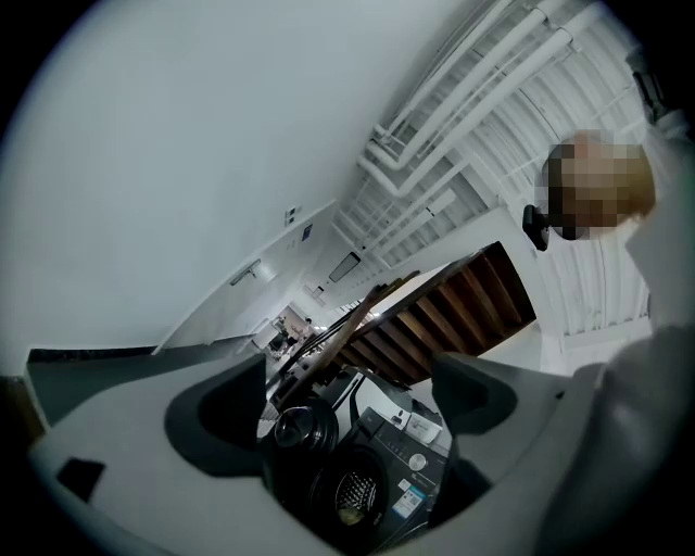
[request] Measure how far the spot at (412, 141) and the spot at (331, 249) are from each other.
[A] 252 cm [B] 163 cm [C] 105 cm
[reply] A
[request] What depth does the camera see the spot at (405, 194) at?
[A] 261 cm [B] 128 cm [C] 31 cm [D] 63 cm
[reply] B
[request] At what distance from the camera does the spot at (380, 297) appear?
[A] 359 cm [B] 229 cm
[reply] B
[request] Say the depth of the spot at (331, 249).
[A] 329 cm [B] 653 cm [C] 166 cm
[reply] A
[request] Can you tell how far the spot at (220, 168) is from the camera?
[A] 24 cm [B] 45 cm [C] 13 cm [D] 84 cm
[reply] B
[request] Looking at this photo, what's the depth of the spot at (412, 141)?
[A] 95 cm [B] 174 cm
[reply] A
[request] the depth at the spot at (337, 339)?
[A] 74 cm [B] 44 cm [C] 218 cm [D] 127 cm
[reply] C
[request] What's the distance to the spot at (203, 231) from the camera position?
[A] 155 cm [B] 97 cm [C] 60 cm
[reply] C
